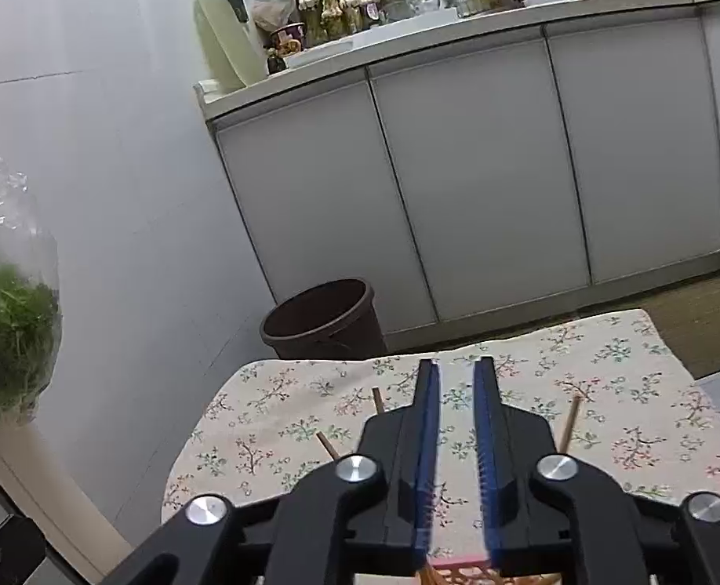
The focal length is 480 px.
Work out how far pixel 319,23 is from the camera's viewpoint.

144.8 cm

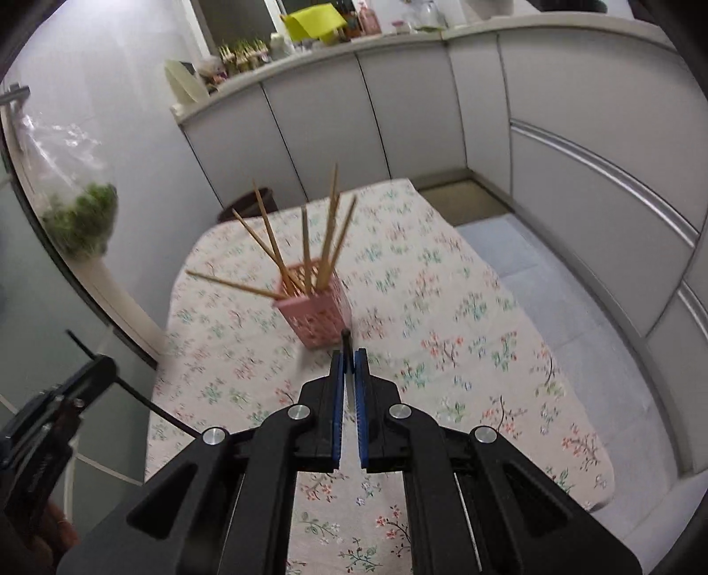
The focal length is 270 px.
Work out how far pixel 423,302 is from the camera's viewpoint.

37.4 cm

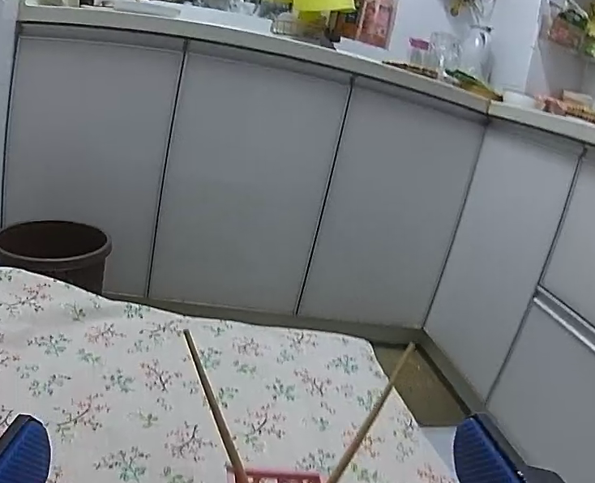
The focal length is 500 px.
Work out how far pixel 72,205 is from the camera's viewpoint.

110.3 cm

